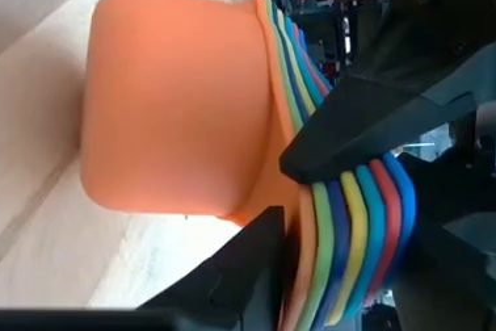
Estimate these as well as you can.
<question>Looking at the front of a transparency of this image, is the measuring cups at (176, 108) on the right or left of the rainbow handles at (347, 221)?</question>
<answer>left</answer>
<question>After releasing the measuring cups at (176, 108), which way in the camera image should the wrist move to get to the rainbow handles at (347, 221), right or left?</question>
<answer>right</answer>
<question>Cropping slivers off the image's upper edge, which object is lost sooner, the rainbow handles at (347, 221) or the measuring cups at (176, 108)?</question>
<answer>the measuring cups</answer>
